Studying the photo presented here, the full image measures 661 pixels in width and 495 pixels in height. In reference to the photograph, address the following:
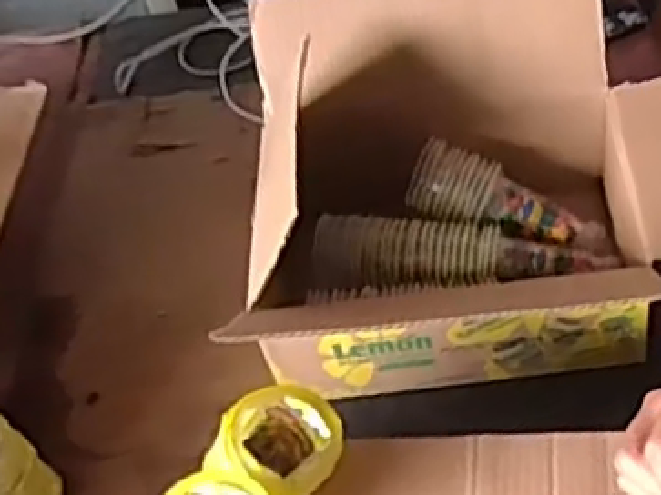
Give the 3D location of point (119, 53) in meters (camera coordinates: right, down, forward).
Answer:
(-0.251, -0.236, 1.366)

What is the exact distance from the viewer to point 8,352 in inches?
41.05

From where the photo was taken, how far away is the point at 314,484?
69.5 cm

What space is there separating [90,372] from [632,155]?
544mm

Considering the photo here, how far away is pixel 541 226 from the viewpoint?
953mm

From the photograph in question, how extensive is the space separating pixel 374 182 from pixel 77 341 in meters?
0.323

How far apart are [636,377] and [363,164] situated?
1.088ft

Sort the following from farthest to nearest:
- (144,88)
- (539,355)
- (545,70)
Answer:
1. (144,88)
2. (545,70)
3. (539,355)

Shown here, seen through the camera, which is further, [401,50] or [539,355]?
[401,50]

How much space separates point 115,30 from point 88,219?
35.1 centimetres

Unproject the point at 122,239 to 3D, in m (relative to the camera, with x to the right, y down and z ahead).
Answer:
(-0.209, -0.006, 1.130)

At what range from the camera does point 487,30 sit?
38.15 inches

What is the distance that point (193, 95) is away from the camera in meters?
1.283

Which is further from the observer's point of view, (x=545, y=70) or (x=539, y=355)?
(x=545, y=70)

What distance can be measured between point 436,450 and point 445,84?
0.414m

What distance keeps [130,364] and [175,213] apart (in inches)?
7.89

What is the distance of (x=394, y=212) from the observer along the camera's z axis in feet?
3.298

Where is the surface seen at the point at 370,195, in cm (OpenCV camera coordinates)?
(4.1, -5.0, 100.5)

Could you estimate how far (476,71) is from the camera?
982 mm

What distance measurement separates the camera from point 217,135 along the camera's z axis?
1.226m

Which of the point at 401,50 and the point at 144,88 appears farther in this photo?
the point at 144,88

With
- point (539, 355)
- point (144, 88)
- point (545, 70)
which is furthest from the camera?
point (144, 88)

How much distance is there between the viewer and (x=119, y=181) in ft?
3.980
